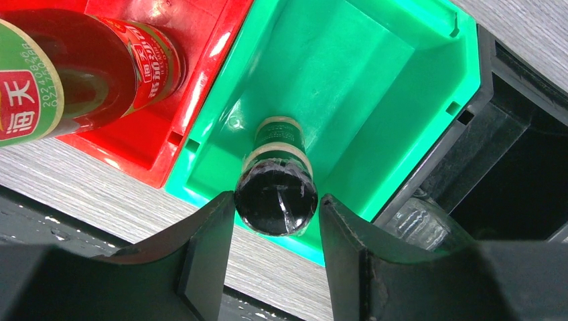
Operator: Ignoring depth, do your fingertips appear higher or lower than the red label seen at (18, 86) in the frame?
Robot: lower
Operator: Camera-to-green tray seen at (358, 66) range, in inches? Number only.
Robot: 9
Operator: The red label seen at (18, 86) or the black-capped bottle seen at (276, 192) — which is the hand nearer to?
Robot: black-capped bottle
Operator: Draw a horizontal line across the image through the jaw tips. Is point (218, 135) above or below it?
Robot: above
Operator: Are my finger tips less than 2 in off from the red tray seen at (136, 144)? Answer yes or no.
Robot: no
